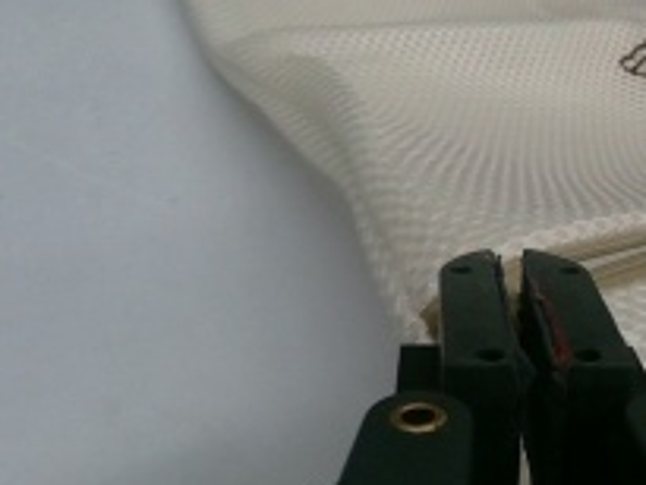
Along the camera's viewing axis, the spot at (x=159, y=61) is 30.0 cm out.
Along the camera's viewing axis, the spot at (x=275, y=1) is 32.9 cm out.
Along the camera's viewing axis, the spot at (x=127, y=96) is 28.3 cm out.
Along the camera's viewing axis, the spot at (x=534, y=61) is 28.1 cm out.
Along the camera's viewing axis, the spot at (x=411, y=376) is 8.8 cm out.
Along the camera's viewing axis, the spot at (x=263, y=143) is 27.2 cm out.
